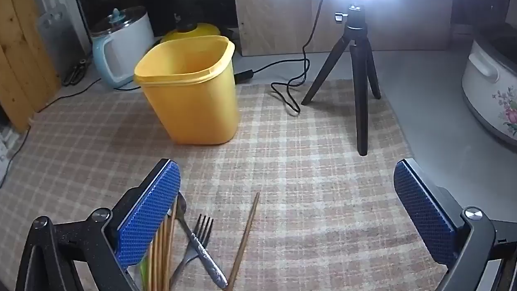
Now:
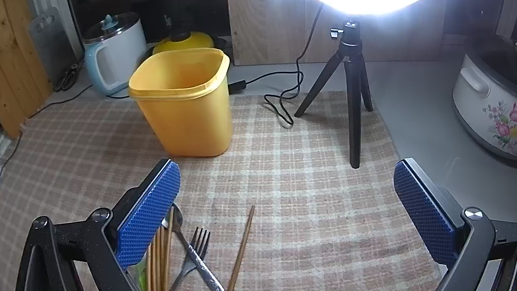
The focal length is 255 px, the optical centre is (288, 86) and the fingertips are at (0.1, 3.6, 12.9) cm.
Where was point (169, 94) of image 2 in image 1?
[174, 80]
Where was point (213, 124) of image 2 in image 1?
[218, 111]
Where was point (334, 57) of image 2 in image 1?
[340, 42]
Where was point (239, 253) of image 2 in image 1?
[242, 242]
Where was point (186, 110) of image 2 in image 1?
[192, 96]
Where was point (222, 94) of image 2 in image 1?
[227, 81]
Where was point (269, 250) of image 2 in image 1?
[273, 239]
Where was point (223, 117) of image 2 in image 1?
[228, 104]
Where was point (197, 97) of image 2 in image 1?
[202, 82]
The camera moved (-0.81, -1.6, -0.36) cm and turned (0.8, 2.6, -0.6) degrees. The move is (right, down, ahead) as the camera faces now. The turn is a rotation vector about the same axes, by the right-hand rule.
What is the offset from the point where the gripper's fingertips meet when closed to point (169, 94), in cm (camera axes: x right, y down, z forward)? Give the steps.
In image 1: (174, 80)
Lens distortion: too large to triangulate
Estimated depth ≈ 29.5 cm
Right of the camera ≈ -14.9 cm
Down from the camera ≈ 1.0 cm
From the fingertips = (right, down, depth) - fingertips = (-14.9, 1.0, 29.5) - (0.1, 3.6, 12.9) = (-15.0, -2.6, 16.6) cm
Between the fingers? no
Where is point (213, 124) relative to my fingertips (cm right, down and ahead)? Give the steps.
In image 1: (218, 111)
Lens distortion: too large to triangulate
Estimated depth ≈ 34.5 cm
Right of the camera ≈ -10.6 cm
Down from the camera ≈ 5.3 cm
From the fingertips = (right, down, depth) - fingertips = (-10.6, 5.3, 34.5) - (0.1, 3.6, 12.9) = (-10.7, 1.7, 21.6) cm
Between the fingers? no
